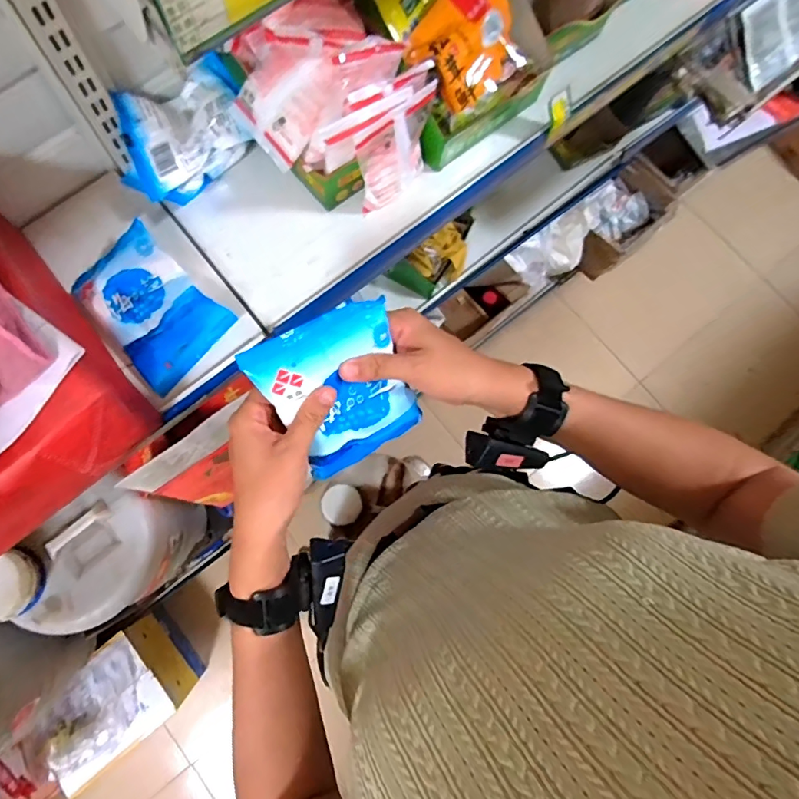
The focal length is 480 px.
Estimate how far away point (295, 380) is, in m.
0.374
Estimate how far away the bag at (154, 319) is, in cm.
53.9
